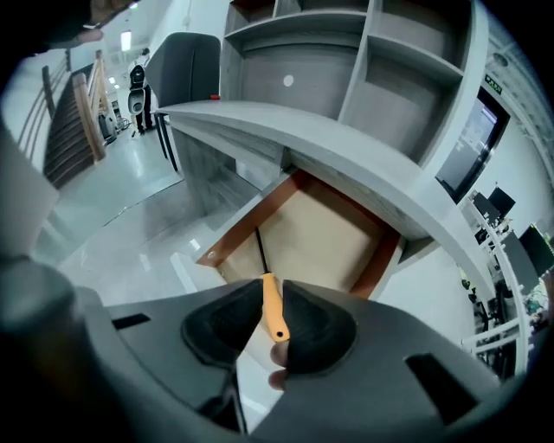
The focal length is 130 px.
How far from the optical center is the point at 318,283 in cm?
17.9

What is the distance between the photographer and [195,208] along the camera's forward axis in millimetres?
817

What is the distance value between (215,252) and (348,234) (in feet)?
0.69

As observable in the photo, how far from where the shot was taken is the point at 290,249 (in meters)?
0.20

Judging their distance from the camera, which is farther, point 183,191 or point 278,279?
point 183,191

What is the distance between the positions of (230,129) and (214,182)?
626 mm

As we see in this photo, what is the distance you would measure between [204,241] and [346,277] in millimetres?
843

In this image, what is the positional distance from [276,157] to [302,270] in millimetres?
170

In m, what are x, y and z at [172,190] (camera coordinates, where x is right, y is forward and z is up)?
(-0.627, 0.666, 0.169)

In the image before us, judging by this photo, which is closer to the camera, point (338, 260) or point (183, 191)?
point (338, 260)

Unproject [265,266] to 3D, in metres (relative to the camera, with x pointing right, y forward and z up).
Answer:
(-0.015, 0.183, -0.069)

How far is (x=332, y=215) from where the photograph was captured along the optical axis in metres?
0.22

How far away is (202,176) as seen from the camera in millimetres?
695

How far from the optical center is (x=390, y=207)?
0.383 ft

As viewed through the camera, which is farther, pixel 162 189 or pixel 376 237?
pixel 162 189

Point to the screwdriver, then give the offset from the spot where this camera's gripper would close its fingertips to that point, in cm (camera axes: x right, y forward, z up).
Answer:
(273, 310), offset (0.4, 4.2, -6.5)

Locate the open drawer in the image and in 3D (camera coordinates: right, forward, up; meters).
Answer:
[252,221], at (-0.035, 0.192, -0.004)

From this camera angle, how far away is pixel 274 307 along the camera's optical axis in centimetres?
15.0

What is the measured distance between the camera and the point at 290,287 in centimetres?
9.1
